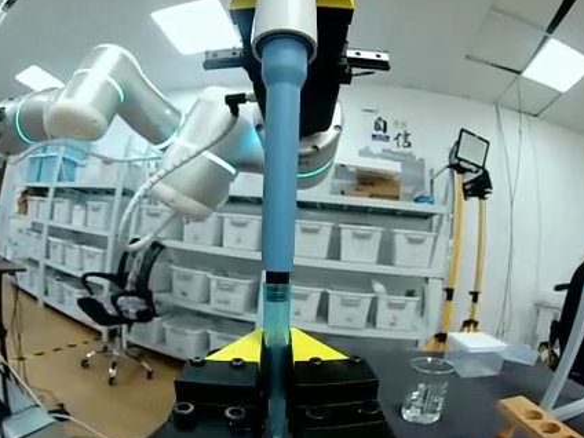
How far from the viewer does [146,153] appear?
2176mm

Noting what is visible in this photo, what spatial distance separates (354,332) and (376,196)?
0.96 meters

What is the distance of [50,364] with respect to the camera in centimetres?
123.2

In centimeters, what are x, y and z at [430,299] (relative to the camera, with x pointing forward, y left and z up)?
(202.7, -108.7, -62.0)

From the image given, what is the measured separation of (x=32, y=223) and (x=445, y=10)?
4761mm

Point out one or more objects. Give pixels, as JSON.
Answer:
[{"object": "glass beaker", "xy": [427, 387]}]

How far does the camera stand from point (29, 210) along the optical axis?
2.49m

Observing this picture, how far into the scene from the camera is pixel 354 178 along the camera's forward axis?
2.17 metres

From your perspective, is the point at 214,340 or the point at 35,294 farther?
the point at 35,294

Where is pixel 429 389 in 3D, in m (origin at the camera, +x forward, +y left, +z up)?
(0.291, -0.176, -0.212)

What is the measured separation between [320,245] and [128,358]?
65.16 inches

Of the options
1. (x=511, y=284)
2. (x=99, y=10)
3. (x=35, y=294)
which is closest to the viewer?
(x=99, y=10)

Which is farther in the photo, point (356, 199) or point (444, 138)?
point (444, 138)

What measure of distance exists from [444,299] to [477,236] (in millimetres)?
883

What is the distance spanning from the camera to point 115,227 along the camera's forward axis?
6.871 feet

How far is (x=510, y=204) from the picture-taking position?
2.11 meters

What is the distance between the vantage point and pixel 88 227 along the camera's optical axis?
217.9 cm

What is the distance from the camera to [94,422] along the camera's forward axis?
2.953 feet
